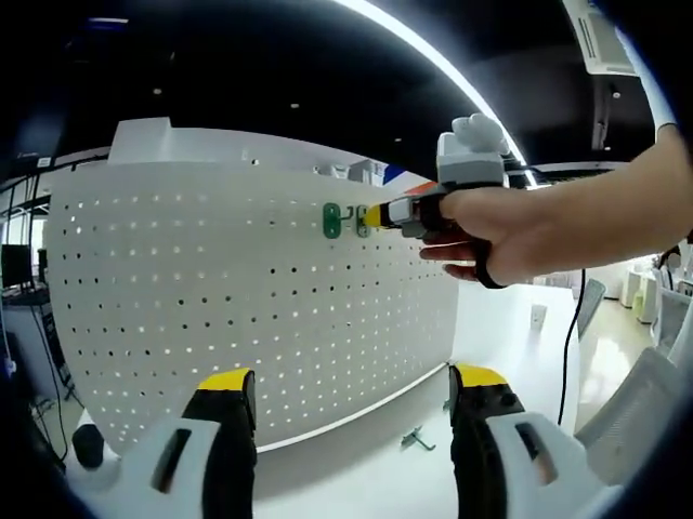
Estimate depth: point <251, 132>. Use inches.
93.3 inches
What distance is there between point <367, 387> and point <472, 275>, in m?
0.247 meters
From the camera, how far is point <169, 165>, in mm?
159 millimeters
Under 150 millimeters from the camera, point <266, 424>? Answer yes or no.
no
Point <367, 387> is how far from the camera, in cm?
33.9 centimeters
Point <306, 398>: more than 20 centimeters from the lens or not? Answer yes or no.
yes
